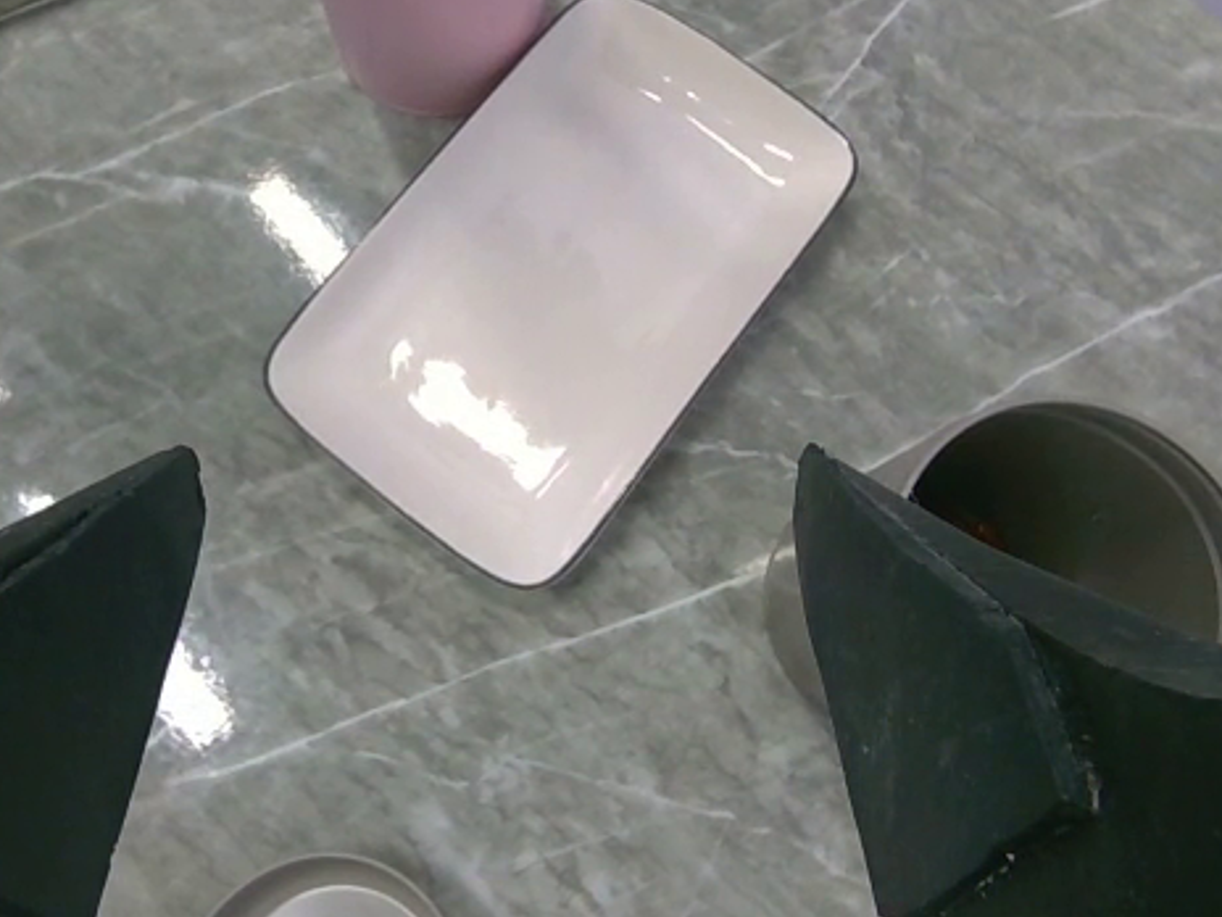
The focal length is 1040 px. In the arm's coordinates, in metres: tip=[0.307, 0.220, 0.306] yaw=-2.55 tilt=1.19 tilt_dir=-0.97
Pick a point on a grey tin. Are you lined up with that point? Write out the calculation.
Grey tin: at (1089, 512)
Spot straight below the gripper: (533, 613)
Gap right in the picture ≈ 0.190 m
Gap up in the picture ≈ 0.028 m
Picture right, in the arm's axes = (cos(yaw), sin(yaw)) = (cos(-2.55), sin(-2.55)) = (-0.830, -0.558)
Picture up, in the arm's axes = (-sin(yaw), cos(yaw)) = (0.558, -0.830)
Move = gap right × picture right + gap up × picture up = 0.190 × (-0.830, -0.558) + 0.028 × (0.558, -0.830) = (-0.142, -0.129) m
New position = tip + move = (0.307, 0.220) + (-0.142, -0.129) = (0.165, 0.091) m
Distance to move = √((-0.142)² + (-0.129)²) = 0.192 m
Lined up (within 0.02 m)? 0.192 ≥ 0.02, so no
